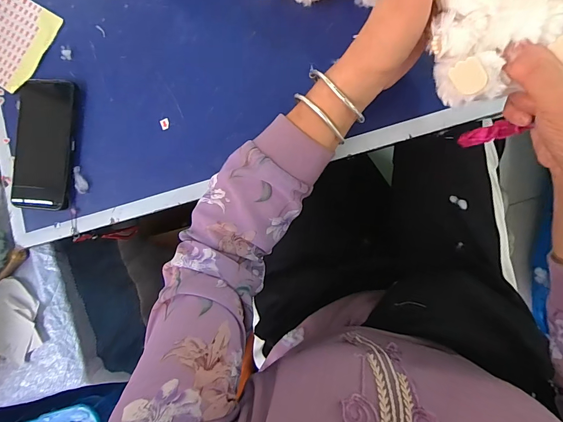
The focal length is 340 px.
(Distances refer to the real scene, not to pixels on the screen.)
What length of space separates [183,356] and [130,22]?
400 millimetres

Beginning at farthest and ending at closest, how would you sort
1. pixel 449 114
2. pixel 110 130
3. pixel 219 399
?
pixel 110 130
pixel 449 114
pixel 219 399

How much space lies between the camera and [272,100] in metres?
0.39

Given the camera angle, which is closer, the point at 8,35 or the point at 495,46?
the point at 495,46

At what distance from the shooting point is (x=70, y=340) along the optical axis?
0.43 metres

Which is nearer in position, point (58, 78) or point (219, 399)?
point (219, 399)

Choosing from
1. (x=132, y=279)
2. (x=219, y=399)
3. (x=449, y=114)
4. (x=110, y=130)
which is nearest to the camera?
(x=219, y=399)

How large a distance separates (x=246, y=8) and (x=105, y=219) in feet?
1.00

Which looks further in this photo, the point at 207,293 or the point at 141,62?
the point at 141,62

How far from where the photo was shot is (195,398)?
9.41 inches

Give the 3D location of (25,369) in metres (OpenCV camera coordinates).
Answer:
(-0.347, 0.214, 0.432)

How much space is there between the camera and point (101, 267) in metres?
0.52

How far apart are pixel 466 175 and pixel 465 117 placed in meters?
0.13

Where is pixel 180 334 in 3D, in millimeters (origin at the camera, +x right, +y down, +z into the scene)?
(-84, 101, 273)

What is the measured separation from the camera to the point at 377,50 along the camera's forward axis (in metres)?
0.26

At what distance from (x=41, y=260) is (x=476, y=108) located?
0.56 metres

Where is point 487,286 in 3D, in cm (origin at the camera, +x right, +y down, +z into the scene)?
(25.1, 9.1, 44.9)

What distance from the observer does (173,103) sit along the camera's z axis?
405mm

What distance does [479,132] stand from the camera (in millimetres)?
363

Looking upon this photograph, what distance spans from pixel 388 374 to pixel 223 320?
0.14 metres

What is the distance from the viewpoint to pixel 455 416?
0.855 feet

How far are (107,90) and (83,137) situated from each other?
69 mm

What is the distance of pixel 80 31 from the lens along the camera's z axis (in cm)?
40.8
